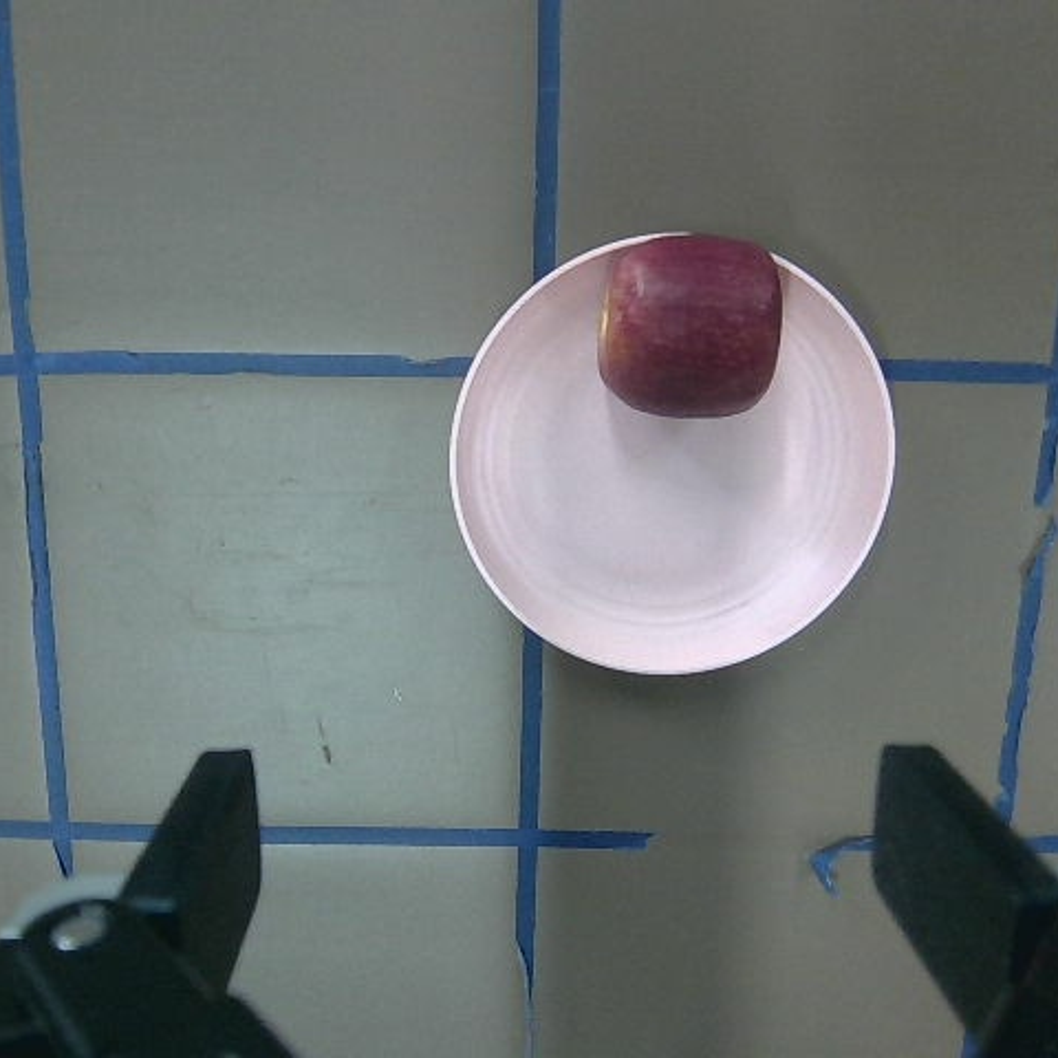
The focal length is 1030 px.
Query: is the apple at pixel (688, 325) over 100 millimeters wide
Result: No
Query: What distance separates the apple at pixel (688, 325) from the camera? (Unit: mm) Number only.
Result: 391
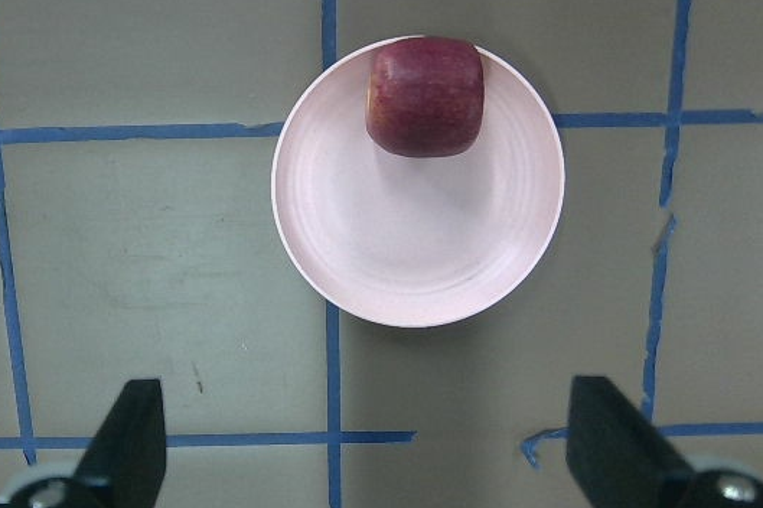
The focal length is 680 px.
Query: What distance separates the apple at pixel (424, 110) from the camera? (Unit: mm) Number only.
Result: 389
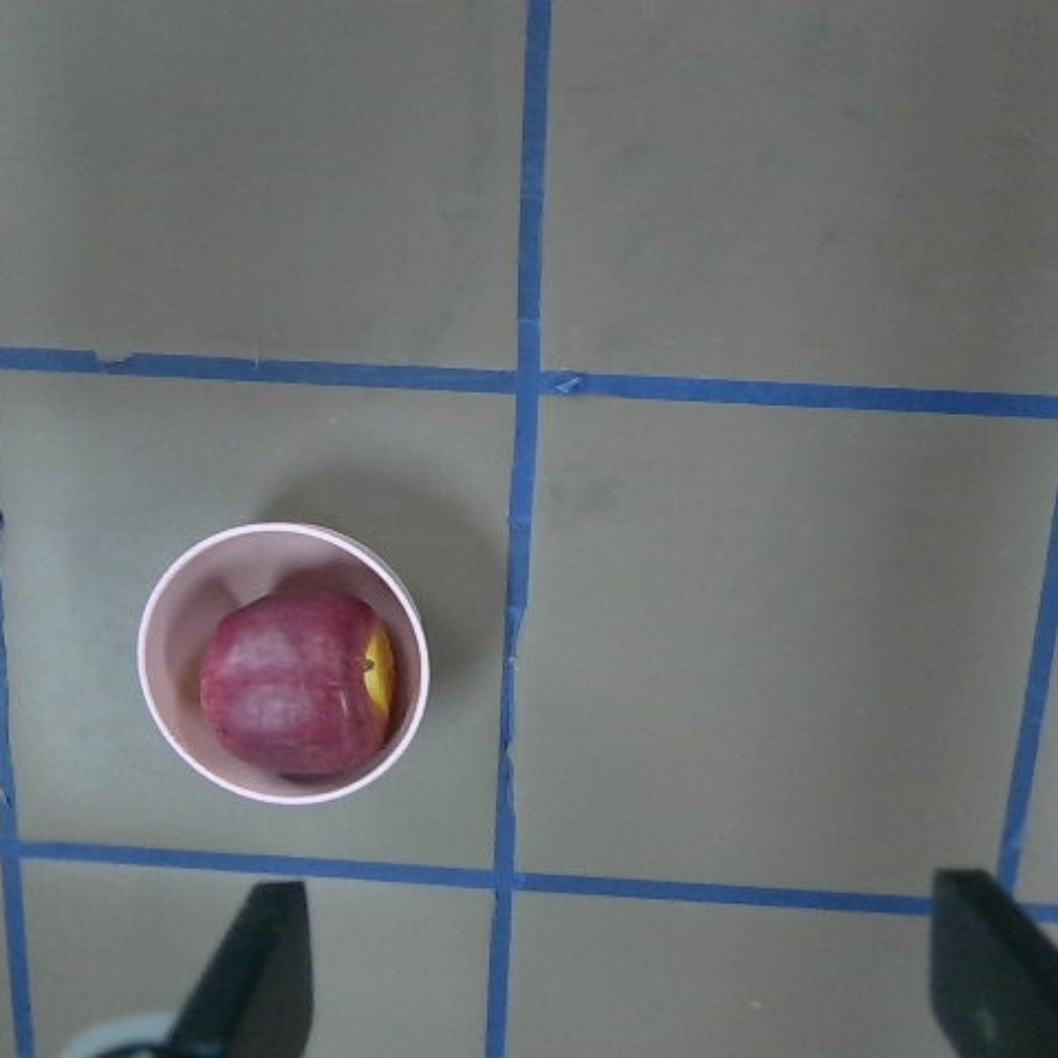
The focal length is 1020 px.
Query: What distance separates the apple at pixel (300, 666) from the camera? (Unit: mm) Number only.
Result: 405
